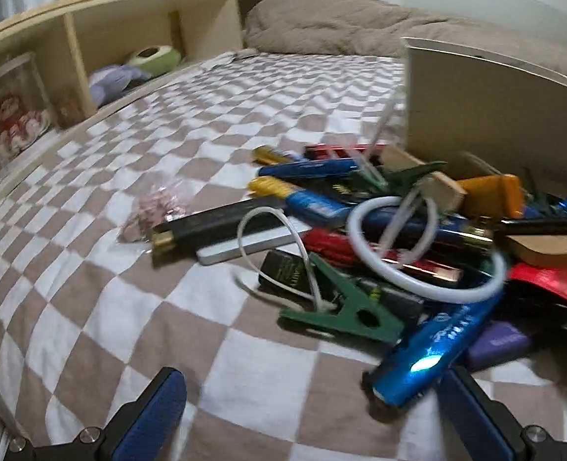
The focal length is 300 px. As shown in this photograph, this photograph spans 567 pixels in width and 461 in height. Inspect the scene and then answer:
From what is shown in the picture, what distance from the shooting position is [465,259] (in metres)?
0.132

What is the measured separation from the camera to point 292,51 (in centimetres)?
91.6

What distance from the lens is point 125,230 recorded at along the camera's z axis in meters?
0.184

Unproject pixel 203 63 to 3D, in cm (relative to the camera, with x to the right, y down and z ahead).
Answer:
(-24.0, -49.7, 77.9)

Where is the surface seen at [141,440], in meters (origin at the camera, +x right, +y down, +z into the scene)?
(-0.044, 0.058, 0.066)

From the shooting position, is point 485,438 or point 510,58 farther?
point 510,58

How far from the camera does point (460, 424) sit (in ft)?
0.243

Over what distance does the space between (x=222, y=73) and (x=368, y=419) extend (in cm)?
81.3

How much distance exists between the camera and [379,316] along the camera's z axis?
0.371ft

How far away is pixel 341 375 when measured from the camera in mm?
107

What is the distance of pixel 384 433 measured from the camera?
8.7 centimetres

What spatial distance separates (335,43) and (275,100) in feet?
2.018

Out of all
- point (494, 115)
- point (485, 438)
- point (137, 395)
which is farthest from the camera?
point (494, 115)

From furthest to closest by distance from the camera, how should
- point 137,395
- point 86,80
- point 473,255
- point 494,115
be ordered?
1. point 86,80
2. point 494,115
3. point 473,255
4. point 137,395

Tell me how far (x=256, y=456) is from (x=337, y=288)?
0.248 ft

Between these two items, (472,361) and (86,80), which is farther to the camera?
(86,80)

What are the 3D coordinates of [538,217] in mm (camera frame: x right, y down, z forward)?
(149, -15, 133)

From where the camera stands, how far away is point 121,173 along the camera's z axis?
0.922ft

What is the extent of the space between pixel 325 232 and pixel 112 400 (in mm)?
133

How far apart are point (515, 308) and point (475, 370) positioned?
0.145ft

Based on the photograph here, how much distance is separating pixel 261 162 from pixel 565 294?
24.5 centimetres

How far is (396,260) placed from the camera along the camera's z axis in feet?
0.429

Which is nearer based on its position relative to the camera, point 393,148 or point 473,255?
point 473,255
